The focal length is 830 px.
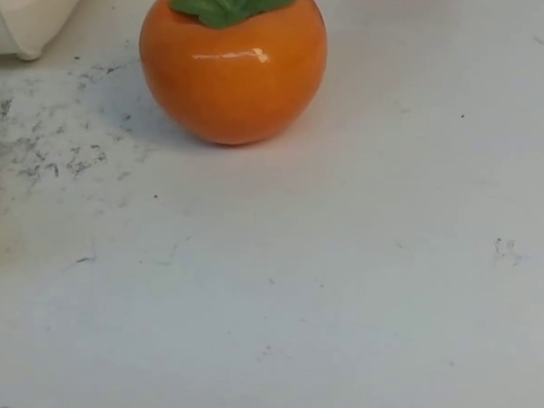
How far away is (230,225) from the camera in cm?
33.1

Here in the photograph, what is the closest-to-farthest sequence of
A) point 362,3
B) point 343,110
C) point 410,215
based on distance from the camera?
1. point 410,215
2. point 343,110
3. point 362,3

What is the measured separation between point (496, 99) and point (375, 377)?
175mm

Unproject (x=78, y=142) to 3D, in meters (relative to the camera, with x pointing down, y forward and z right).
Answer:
(-0.028, 0.384, -0.087)

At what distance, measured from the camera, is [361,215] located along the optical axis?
12.98 inches

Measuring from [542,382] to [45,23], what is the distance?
0.288m

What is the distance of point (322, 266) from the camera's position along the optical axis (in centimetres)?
30.9

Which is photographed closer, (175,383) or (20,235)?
(175,383)

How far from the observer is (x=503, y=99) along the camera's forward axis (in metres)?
0.385

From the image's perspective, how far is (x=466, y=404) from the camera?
0.256 meters

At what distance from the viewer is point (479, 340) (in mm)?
275

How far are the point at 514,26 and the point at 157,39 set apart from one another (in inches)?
7.79

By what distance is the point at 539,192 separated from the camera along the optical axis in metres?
0.332

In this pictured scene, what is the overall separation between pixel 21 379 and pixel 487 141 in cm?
21.4

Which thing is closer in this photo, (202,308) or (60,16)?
(202,308)

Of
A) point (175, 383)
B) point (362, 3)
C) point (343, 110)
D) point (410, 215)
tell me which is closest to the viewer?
point (175, 383)

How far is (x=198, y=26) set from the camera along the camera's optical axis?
1.125 feet

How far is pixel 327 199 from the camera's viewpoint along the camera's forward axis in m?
0.339

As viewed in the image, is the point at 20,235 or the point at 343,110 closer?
the point at 20,235

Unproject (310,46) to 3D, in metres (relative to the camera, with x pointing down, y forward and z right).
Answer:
(-0.065, 0.347, 0.016)

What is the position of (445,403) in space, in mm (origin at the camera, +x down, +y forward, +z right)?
(63, 256, 55)

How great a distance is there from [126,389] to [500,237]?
14.9 centimetres

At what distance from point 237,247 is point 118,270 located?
4.6cm
